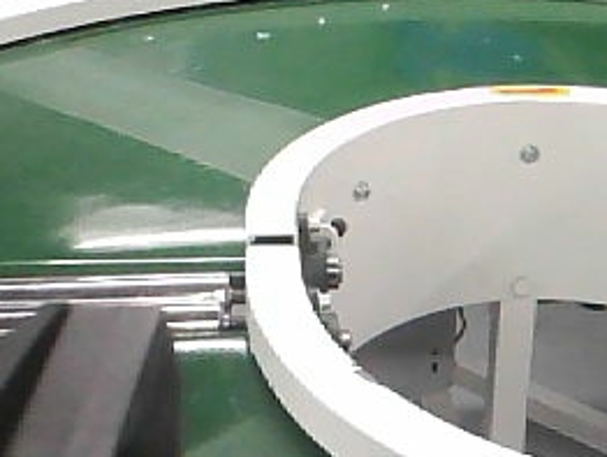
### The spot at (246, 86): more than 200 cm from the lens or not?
no

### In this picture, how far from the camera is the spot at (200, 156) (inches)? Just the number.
43.1

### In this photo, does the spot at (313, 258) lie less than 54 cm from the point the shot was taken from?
no

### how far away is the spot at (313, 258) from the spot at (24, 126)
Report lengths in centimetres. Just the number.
40.0

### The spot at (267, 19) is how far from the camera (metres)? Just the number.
1.478

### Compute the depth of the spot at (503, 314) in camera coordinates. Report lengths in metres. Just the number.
1.229

